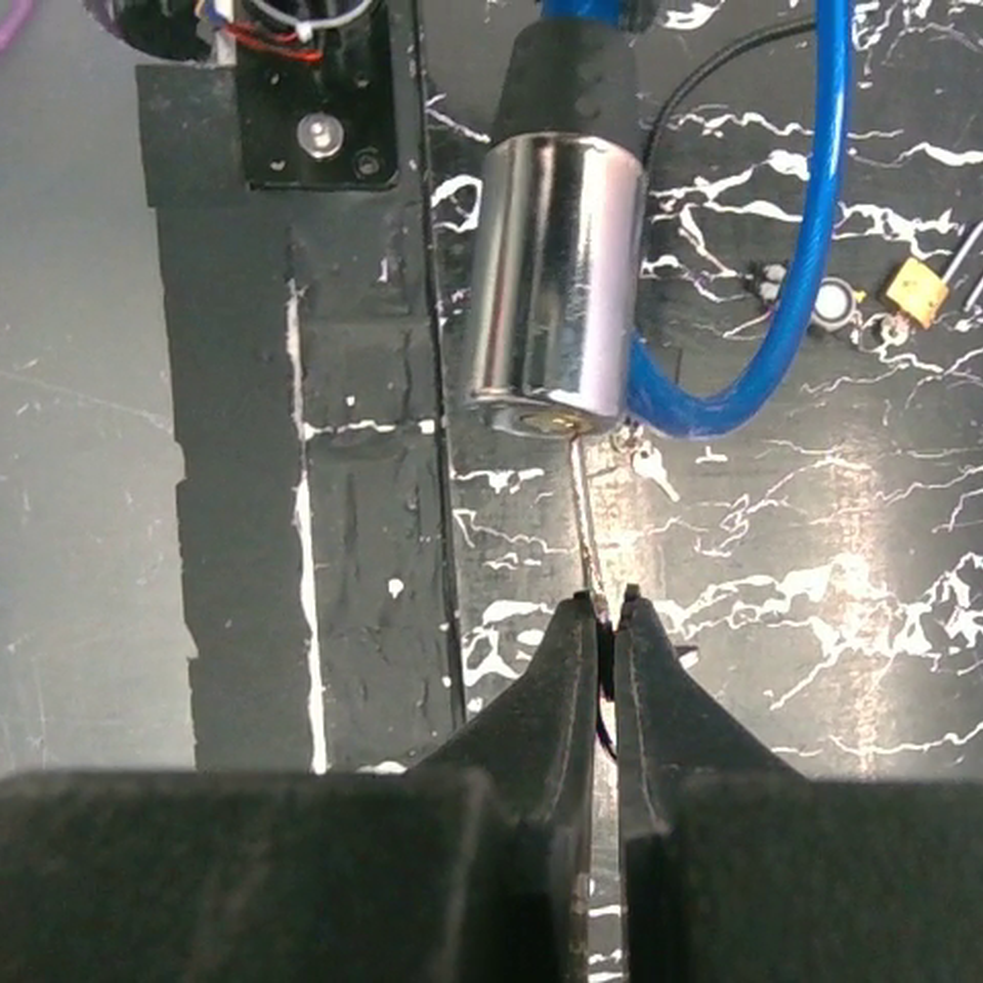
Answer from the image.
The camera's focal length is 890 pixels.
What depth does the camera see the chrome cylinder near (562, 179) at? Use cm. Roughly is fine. 12 centimetres
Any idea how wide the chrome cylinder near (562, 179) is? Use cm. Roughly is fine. 2 centimetres
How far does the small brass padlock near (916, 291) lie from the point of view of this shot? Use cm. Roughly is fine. 47 centimetres
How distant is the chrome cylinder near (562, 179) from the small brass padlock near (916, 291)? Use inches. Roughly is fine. 15 inches
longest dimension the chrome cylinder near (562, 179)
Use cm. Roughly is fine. 4 centimetres
